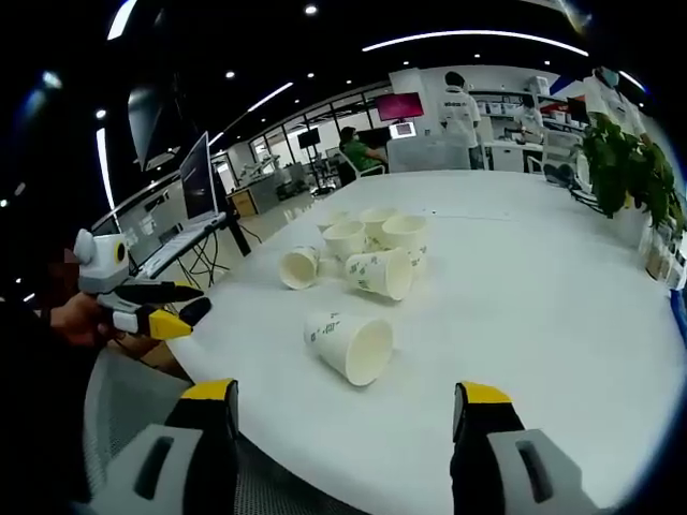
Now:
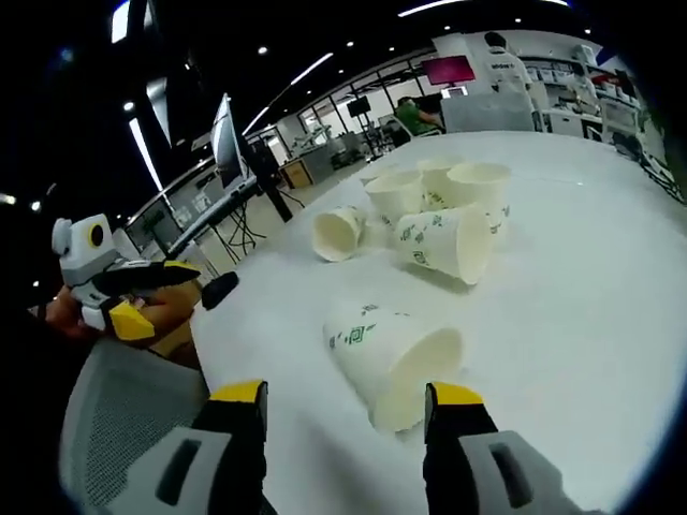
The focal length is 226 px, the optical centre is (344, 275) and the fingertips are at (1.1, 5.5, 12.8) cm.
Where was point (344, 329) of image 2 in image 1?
[321, 326]
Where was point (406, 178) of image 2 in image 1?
[353, 228]
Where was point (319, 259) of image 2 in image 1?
[284, 287]
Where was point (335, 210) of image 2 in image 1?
[298, 250]
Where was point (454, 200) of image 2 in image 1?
[387, 243]
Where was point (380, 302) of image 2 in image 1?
[340, 310]
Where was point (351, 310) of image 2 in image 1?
[322, 317]
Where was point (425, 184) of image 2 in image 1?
[366, 232]
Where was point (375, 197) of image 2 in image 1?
[330, 242]
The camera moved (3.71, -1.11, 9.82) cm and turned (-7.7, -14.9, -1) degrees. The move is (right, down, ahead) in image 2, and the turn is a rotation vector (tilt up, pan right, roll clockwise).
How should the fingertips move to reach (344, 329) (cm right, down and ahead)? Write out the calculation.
Same point in image 1: (321, 326)
Lens distortion: small
Corrected for the turn = (321, 326) rotated by (7.7, 14.9, 1) degrees = (379, 295)
Disparity in x = 379 - 344 = 35 px
Pixels from centre = 379 - 344 = 35 px
Depth = (focal length × move right - pixels from centre × move ahead) / disparity = (226 × 3.71 - 35 × 9.82) / 35 = (838.46 - 343.7) / 35 = 494.76 / 35 = 14.1 cm
Right of the camera = (x - centre x) × depth / focal length = (344 - 344) × 14.1 / 226 = 0.0 cm
Down from the camera = (y - centre y) × depth / focal length = (329 - 275) × 14.1 / 226 = 3.4 cm
From the fingertips = (right, down, depth) - fingertips = (0.0, 3.4, 14.1) - (1.1, 5.5, 12.8) = (-1.1, -2.1, 1.3) cm
Between the fingers? no
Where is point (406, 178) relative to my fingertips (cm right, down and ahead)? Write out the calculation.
Same point in image 1: (353, 228)
Lens distortion: too large to triangulate
Estimated depth ≈ 25.1 cm
Right of the camera ≈ 7.5 cm
Down from the camera ≈ -11.8 cm
From the fingertips = (right, down, depth) - fingertips = (7.5, -11.8, 25.1) - (1.1, 5.5, 12.8) = (6.4, -17.3, 12.3) cm
Between the fingers? no
